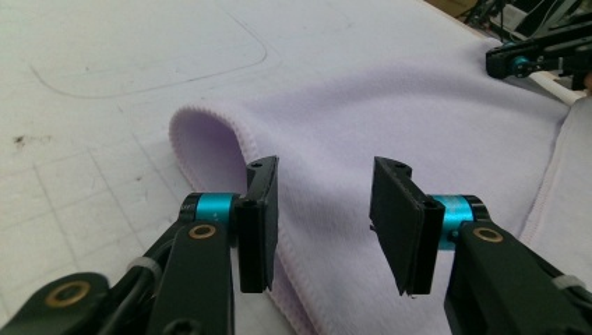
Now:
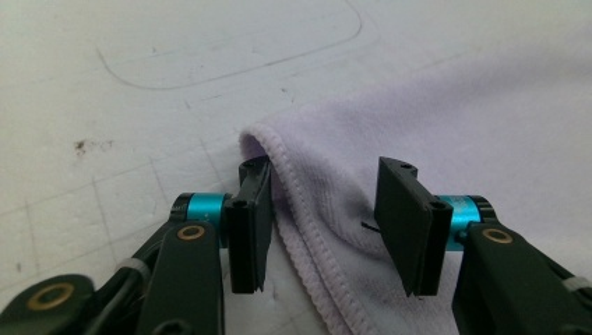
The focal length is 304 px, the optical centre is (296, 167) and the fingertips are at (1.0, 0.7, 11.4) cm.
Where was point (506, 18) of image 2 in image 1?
[377, 51]
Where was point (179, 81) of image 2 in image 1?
[112, 92]
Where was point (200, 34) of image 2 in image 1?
[129, 57]
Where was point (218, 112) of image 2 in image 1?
[148, 114]
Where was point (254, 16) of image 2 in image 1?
[177, 45]
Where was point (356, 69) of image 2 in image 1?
[262, 84]
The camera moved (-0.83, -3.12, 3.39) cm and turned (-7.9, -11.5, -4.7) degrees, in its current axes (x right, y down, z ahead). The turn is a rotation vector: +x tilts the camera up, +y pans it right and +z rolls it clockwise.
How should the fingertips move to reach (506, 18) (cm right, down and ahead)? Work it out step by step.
In image 1: (377, 51)
Lens distortion: small
Corrected for the turn = (377, 51) rotated by (7.9, 11.5, 4.7) degrees = (468, -2)
Disparity in x = 468 - 506 = -38 px
Pixels from centre = 468 - 296 = 172 px
Depth = (focal length * move right - pixels from centre * move ahead) / disparity = (304 * (-0.83) - 172 * 3.39) / (-38) = (-252.32 - 583.08) / (-38) = -835.4 / (-38) = 22.0 cm
Right of the camera ≈ 15.4 cm
Down from the camera ≈ -10.9 cm
Offset = (right, down, depth) - fingertips = (15.4, -10.9, 22.0) - (1.0, 0.7, 11.4) = (14.4, -11.6, 10.6) cm
Between the fingers? no
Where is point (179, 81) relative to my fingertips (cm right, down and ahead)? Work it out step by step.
In image 1: (112, 92)
Lens distortion: small
Corrected for the turn = (112, 92) rotated by (7.9, 11.5, 4.7) degrees = (189, 43)
Disparity in y = 43 - 81 = -38 px
Pixels from centre = 43 - 167 = -124 px
Depth = (focal length * move down - pixels from centre * move ahead) / disparity = (304 * (-3.12) - (-124) * 3.39) / (-38) = (-948.48 - (-420.36)) / (-38) = -528.12 / (-38) = 13.9 cm
Right of the camera = (x - centre x) * depth / focal length = (179 - 296) * 13.9 / 304 = -5.3 cm
Down from the camera = (y - centre y) * depth / focal length = (81 - 167) * 13.9 / 304 = -3.9 cm
Offset = (right, down, depth) - fingertips = (-5.3, -3.9, 13.9) - (1.0, 0.7, 11.4) = (-6.3, -4.6, 2.5) cm
Between the fingers? no
